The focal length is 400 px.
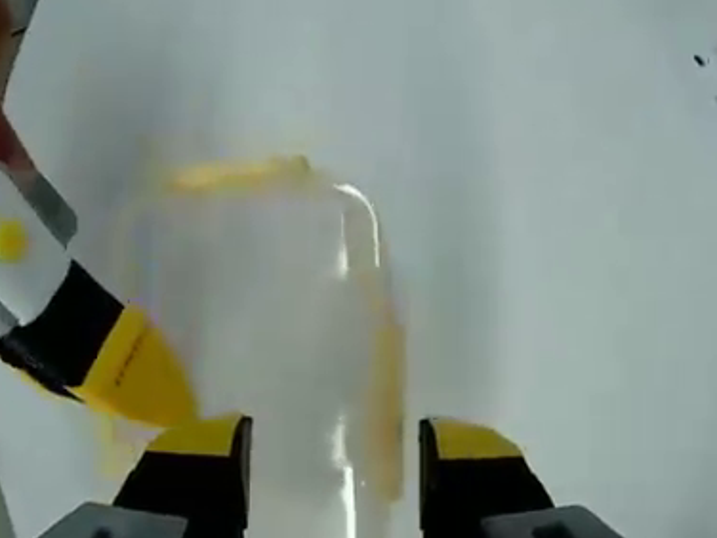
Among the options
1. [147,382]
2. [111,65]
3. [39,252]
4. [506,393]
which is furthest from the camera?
[111,65]

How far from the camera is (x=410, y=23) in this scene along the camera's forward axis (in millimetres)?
209

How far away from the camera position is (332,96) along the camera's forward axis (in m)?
0.208

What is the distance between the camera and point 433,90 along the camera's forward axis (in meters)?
0.206

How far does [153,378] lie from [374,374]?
0.403ft

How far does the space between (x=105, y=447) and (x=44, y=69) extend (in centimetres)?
29.3

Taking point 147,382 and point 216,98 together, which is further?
point 216,98

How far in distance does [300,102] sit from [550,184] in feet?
0.474

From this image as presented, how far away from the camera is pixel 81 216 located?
211 mm

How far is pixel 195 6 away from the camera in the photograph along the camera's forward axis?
21.8cm

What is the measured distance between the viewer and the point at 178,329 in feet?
0.665

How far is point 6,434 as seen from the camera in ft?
0.665

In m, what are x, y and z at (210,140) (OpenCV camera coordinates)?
(-0.083, -0.073, 0.210)

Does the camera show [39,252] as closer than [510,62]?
Yes

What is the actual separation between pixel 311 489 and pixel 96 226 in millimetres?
199

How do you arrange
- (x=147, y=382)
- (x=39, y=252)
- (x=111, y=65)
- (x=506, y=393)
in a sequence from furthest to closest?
(x=111, y=65) → (x=506, y=393) → (x=147, y=382) → (x=39, y=252)

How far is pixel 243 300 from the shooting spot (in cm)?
20.2

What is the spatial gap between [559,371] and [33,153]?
373mm

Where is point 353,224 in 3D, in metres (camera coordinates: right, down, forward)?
(-0.002, -0.022, 0.203)

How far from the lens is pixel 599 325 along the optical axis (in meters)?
0.193

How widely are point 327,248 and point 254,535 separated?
0.560ft

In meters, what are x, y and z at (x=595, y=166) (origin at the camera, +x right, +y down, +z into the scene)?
(0.138, -0.056, 0.198)

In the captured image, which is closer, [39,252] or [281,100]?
[39,252]
